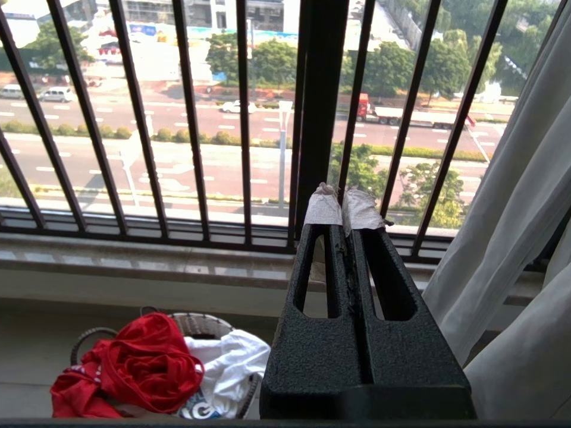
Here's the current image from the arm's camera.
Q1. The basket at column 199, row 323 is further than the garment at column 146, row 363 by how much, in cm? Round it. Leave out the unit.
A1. 13

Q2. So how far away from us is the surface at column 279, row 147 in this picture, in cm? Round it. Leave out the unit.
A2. 104

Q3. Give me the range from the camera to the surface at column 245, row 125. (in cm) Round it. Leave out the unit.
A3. 95

